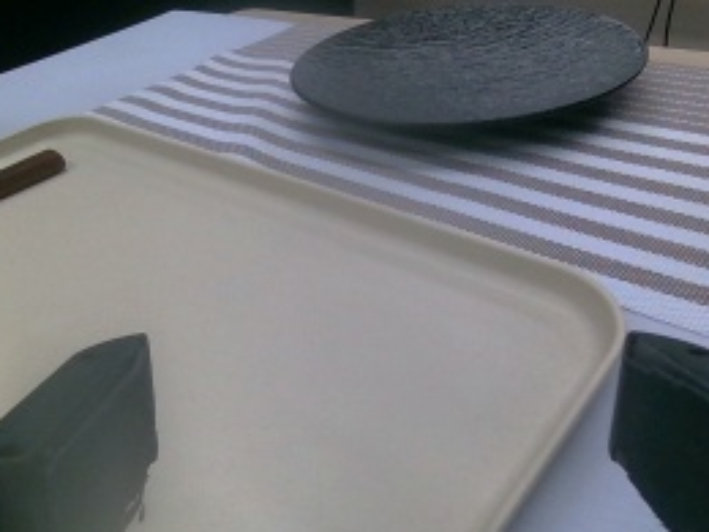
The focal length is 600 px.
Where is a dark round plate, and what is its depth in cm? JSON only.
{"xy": [456, 66], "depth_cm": 38.2}
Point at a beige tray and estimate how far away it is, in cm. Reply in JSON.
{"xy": [383, 356], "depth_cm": 19.7}
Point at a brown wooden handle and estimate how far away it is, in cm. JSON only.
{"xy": [42, 165], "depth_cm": 34.0}
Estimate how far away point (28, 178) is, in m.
0.337
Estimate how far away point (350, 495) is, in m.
0.159
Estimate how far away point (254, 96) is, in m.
0.407
